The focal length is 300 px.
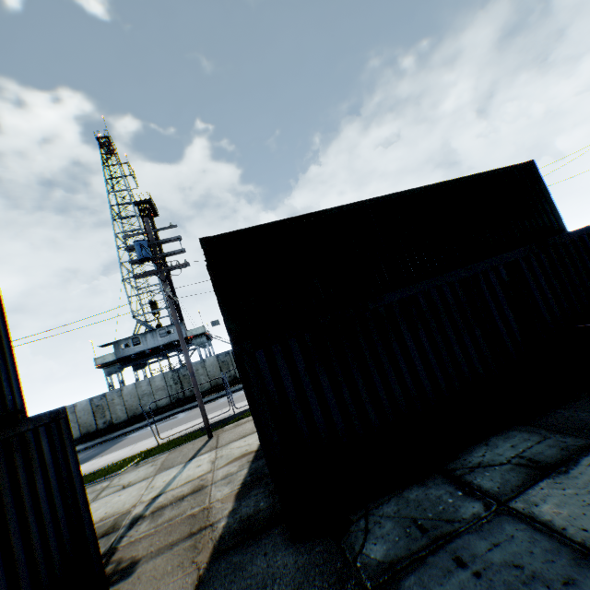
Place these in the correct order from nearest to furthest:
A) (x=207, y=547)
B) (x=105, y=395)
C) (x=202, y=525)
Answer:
(x=207, y=547) → (x=202, y=525) → (x=105, y=395)

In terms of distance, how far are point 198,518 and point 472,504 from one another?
510cm

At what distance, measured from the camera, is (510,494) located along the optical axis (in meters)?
3.84

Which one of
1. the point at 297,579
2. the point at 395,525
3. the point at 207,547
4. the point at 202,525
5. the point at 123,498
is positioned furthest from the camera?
the point at 123,498

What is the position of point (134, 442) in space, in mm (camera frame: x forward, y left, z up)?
(18109, 9875, -9083)

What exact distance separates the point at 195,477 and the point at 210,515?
270 centimetres

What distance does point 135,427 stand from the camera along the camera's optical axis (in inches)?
934

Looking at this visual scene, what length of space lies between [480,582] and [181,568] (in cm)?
429

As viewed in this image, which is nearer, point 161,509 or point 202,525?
point 202,525

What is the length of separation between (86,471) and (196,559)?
13.0 m

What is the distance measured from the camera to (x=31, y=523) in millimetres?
3736

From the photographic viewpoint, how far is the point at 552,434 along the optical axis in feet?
15.6

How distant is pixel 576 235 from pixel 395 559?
7788mm

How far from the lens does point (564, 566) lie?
2775 millimetres

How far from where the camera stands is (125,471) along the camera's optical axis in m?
11.5

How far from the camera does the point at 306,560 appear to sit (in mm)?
3922

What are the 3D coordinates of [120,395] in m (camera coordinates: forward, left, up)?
(26.09, 15.45, -8.85)

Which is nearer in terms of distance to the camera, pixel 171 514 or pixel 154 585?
pixel 154 585

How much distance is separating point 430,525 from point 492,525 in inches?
28.2

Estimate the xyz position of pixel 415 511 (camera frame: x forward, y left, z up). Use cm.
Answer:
(413, -168, -303)

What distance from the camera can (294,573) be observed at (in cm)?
378

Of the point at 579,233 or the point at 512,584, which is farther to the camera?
the point at 579,233

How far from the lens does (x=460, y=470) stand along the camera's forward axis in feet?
15.3
